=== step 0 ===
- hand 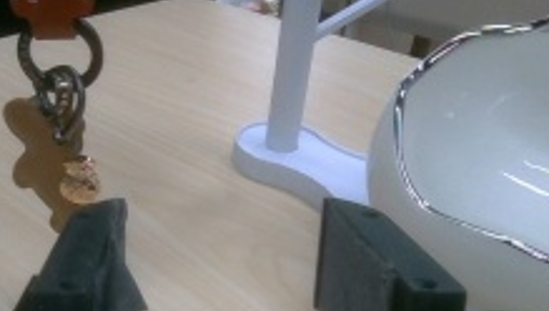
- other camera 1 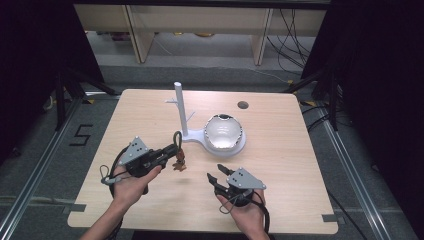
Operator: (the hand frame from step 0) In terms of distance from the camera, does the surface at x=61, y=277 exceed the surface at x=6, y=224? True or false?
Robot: False
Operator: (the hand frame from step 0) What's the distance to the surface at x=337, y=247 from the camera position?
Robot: 9.7 centimeters
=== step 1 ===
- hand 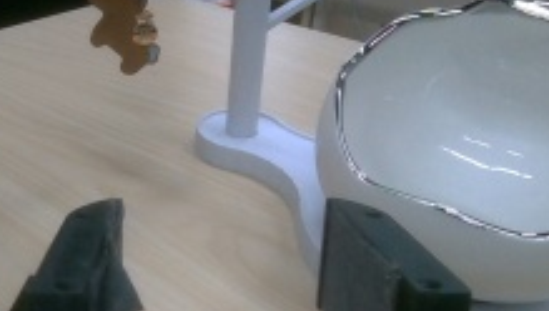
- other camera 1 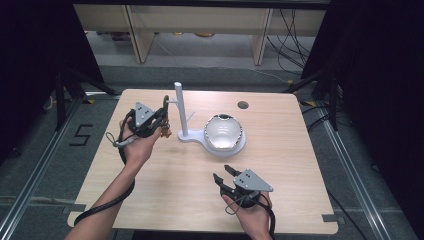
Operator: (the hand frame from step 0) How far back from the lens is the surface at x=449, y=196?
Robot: 25.5 centimeters
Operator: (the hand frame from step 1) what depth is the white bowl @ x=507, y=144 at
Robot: 28.2 centimeters
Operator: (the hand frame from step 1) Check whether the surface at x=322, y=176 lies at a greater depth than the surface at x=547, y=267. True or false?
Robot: True
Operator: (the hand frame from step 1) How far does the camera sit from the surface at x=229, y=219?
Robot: 29.6 centimeters
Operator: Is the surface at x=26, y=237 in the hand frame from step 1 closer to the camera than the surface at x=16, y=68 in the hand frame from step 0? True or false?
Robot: True
